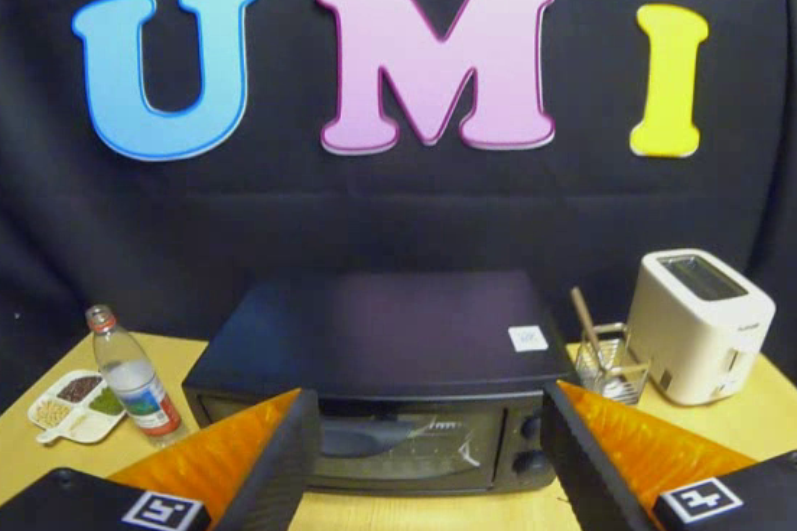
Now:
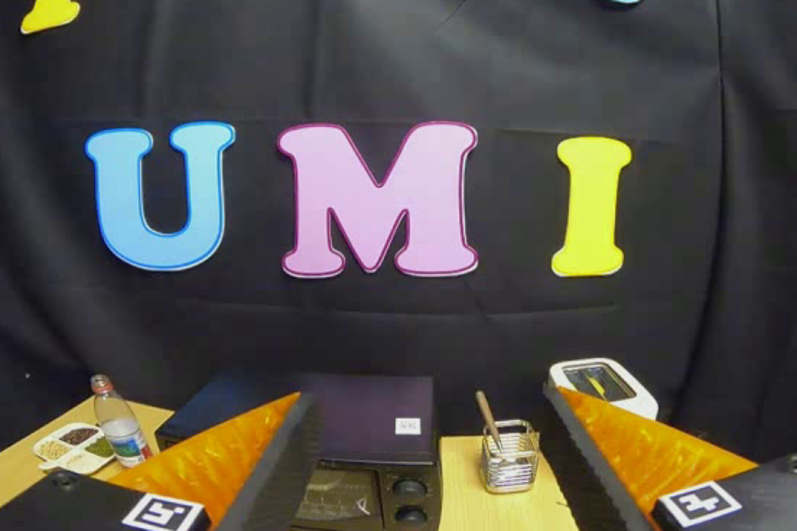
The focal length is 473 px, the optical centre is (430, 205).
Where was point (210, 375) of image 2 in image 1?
[243, 289]
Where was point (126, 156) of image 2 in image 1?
[122, 26]
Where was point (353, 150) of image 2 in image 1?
[409, 0]
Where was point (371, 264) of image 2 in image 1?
[431, 135]
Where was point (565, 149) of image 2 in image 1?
[644, 15]
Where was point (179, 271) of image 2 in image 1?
[191, 159]
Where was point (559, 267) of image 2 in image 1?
[637, 145]
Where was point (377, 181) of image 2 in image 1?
[439, 34]
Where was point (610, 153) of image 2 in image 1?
[688, 26]
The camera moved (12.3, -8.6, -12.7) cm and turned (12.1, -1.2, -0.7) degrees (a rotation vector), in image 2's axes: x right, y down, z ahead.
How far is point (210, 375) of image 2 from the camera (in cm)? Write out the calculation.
In image 1: (243, 289)
Lens distortion: too large to triangulate
Estimated depth ≈ 82.5 cm
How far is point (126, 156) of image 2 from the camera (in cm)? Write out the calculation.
In image 1: (122, 26)
Lens distortion: too large to triangulate
Estimated depth ≈ 78.4 cm
